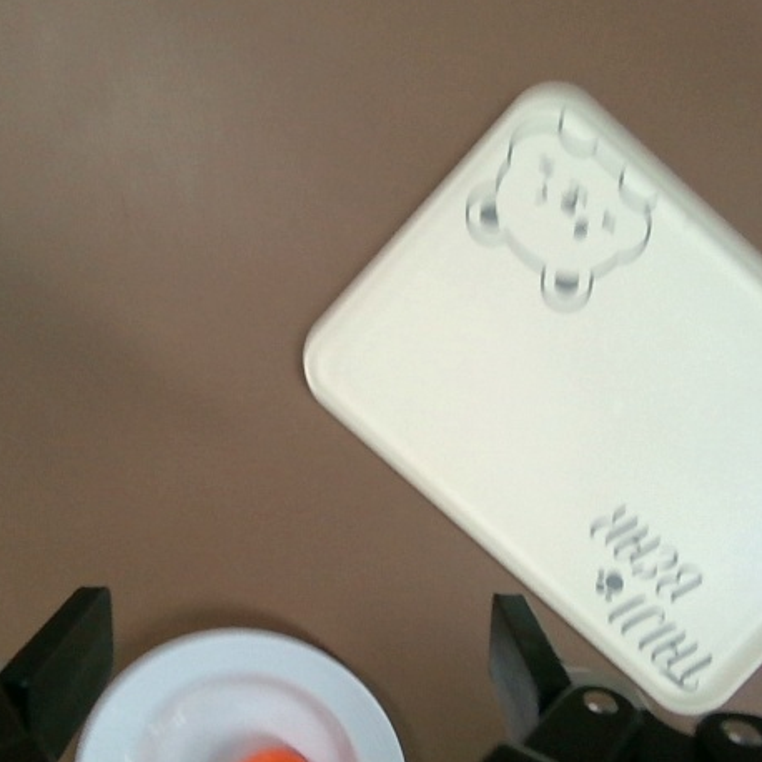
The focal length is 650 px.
[request] from the fingertips, is the plate seen at (x=163, y=701) under 20 centimetres away
Reply YES or NO.
[reply] NO
